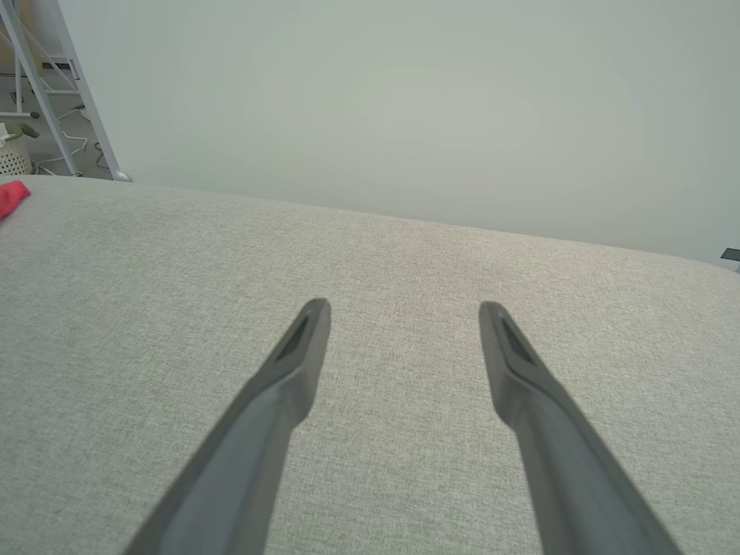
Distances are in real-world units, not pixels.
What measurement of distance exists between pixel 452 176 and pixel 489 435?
0.47m

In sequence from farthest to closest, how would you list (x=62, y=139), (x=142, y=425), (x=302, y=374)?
(x=62, y=139), (x=142, y=425), (x=302, y=374)

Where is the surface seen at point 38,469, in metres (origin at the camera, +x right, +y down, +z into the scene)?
(-0.184, 0.106, 0.211)

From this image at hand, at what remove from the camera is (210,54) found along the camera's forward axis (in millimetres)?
602

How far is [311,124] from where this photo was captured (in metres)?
0.62

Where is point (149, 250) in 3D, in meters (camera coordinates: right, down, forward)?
(-0.209, -0.026, 0.366)

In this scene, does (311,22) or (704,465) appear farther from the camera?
(311,22)

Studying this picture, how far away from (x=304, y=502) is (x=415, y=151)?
524mm

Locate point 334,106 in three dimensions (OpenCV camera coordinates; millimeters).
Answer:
(-55, -269, 595)

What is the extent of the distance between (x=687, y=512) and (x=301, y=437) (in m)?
0.22

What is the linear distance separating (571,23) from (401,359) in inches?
18.40

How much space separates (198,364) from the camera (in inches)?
10.36

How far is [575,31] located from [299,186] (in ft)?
1.58

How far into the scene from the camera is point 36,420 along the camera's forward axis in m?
0.23

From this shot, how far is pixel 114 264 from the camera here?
0.35 m

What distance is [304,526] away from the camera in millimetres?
191

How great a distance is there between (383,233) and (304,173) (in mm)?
326

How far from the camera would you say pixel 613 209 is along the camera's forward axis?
1.852 ft

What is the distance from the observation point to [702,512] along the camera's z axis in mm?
194

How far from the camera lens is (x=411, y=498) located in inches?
7.90

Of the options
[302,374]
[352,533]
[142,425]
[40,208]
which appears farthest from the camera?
[40,208]

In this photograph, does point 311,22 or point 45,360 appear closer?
point 45,360

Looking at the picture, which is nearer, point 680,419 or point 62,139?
point 680,419
